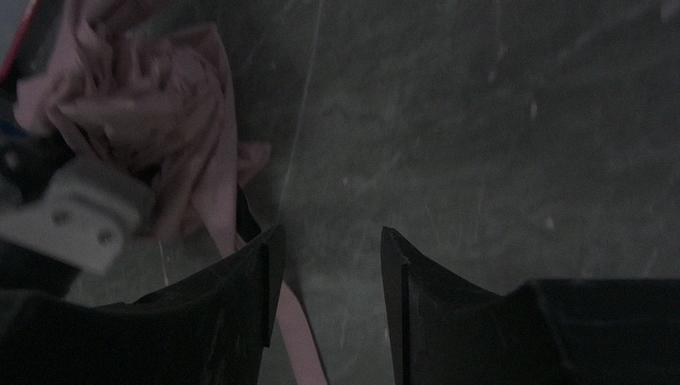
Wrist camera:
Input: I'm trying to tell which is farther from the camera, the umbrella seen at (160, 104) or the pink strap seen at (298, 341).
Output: the pink strap
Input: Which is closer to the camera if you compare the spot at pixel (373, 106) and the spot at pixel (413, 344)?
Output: the spot at pixel (413, 344)
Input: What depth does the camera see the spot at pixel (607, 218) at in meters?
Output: 0.193 m
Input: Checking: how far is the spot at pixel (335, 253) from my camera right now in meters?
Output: 0.266 m
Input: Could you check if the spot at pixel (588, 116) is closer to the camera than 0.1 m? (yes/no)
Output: no
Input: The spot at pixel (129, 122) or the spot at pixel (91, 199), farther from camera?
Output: the spot at pixel (129, 122)
